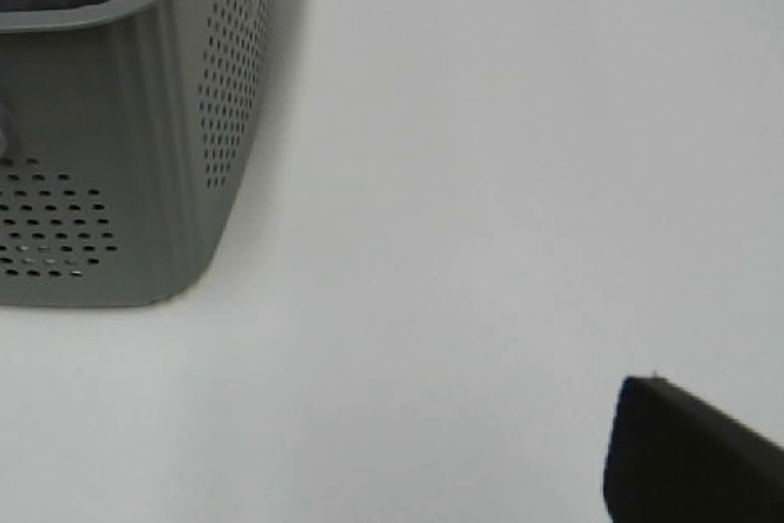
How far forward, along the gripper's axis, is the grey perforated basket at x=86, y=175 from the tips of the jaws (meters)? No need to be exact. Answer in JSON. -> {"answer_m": 0.23}
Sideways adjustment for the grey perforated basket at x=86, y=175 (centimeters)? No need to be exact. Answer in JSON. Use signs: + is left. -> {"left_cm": 8}
